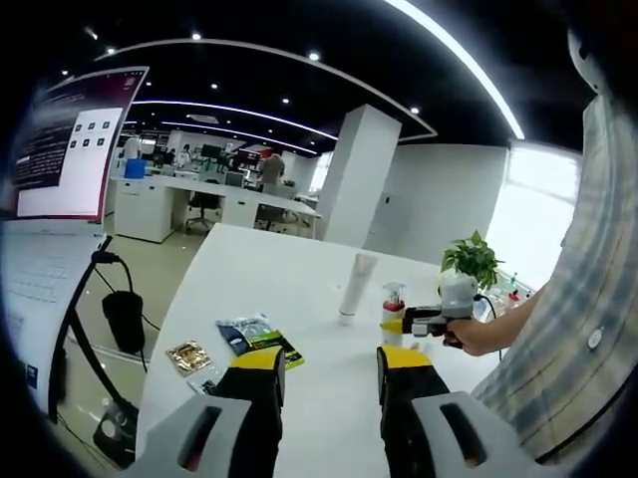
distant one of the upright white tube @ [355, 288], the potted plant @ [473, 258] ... the potted plant
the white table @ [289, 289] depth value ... 59.7 cm
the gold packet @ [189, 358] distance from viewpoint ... 25.2 cm
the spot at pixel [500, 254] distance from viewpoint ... 192.7 cm
